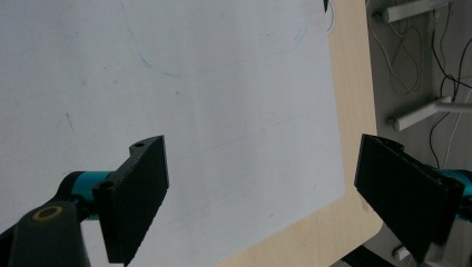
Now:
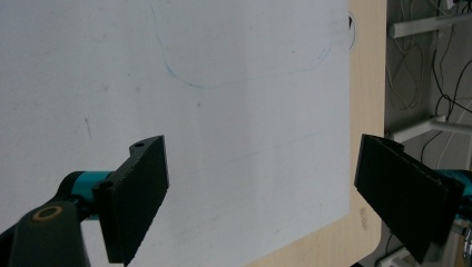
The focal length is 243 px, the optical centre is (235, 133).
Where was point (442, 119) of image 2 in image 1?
[448, 100]
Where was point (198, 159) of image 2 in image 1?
[182, 147]
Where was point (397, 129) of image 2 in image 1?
[402, 114]
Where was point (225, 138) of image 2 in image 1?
[207, 124]
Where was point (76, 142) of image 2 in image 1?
[59, 137]
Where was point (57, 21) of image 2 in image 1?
[29, 21]
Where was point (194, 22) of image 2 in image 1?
[164, 13]
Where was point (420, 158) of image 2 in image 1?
[428, 142]
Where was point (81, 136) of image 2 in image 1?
[64, 130]
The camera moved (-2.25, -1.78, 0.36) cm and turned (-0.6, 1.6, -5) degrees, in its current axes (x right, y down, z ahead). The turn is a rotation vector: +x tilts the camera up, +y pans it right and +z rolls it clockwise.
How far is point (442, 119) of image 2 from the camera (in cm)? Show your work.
Match in image 1: (448, 100)
Lens distortion: small
With the camera's turn undone = (448, 100) rotated by (0.6, -1.6, 5) degrees = (439, 116)
Parallax in x = 439 - 442 = -3 px, too small to triangulate
Estimated depth ≈ 150.5 cm
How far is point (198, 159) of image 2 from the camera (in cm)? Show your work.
Match in image 1: (182, 147)
Lens distortion: small
With the camera's turn undone = (182, 147) rotated by (0.6, -1.6, 5) degrees = (174, 140)
Parallax in x = 174 - 198 = -24 px
Pixels from centre = 174 - 235 = -61 px
Depth = (focal length * move right - pixels from centre * move ahead) / parallax = (243 * (-2.25) - (-61) * 0.36) / (-24) = (-546.75 - (-21.96)) / (-24) = -524.79 / (-24) = 21.9 cm
